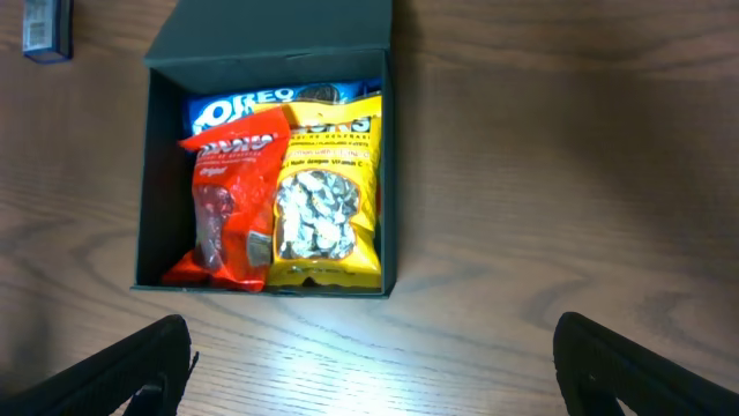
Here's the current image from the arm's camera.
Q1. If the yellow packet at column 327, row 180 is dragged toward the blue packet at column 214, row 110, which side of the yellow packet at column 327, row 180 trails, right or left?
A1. right

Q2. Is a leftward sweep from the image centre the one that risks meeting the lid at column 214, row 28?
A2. yes

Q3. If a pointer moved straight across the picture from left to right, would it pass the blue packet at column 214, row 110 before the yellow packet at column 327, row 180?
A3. yes

